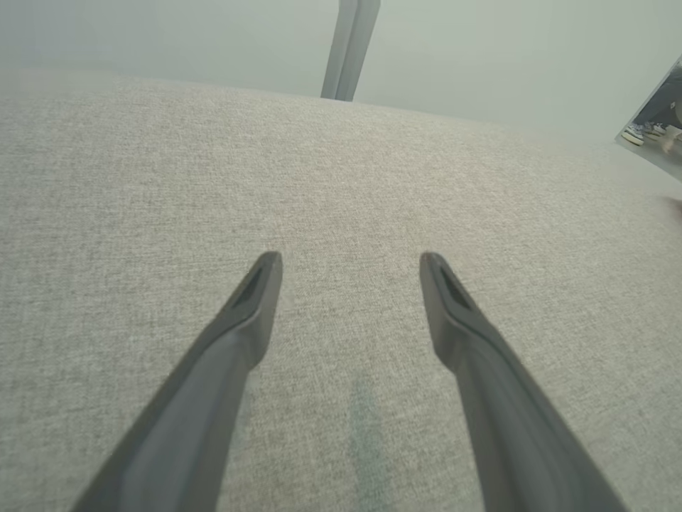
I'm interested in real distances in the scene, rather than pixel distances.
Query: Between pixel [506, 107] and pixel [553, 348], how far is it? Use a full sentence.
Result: The real-world distance between pixel [553, 348] and pixel [506, 107] is approximately 0.816m.
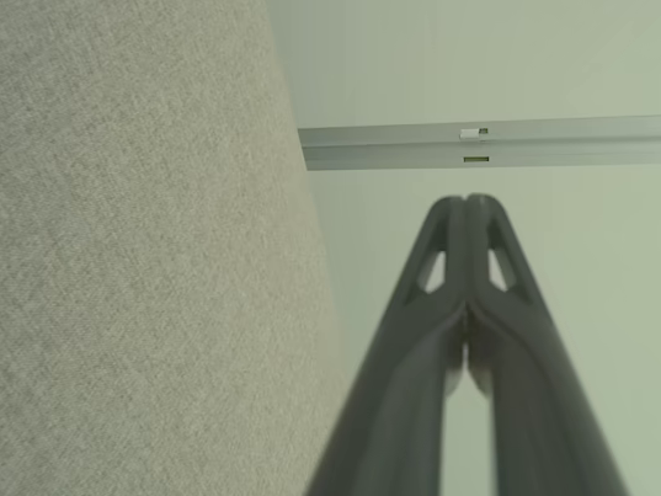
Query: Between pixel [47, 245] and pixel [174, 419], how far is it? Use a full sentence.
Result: The real-world distance between pixel [174, 419] and pixel [47, 245] is approximately 0.108m.
